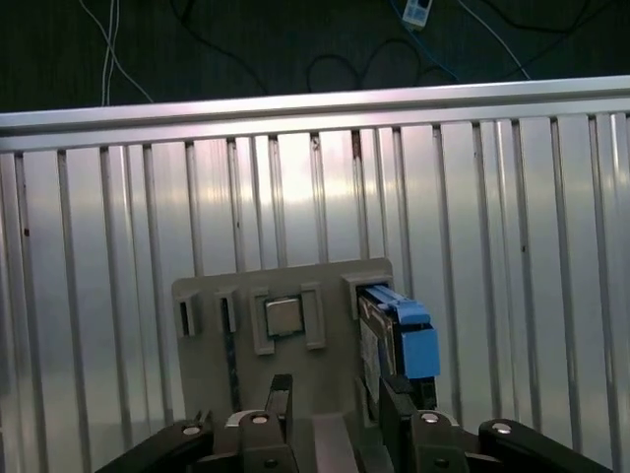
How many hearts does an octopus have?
Three hearts.
hey which is further back, the disk located at (378, 344) or the processor chip located at (283, 317)
processor chip
Would you mind estimating how wide the processor chip located at (283, 317) is? Give it in centimetres. Round it. Digits only.
3
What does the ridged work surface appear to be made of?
The ridged work surface appears to be made of metal, most likely aluminium.
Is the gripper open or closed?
It is open.
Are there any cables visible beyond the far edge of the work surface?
Yes, there are.
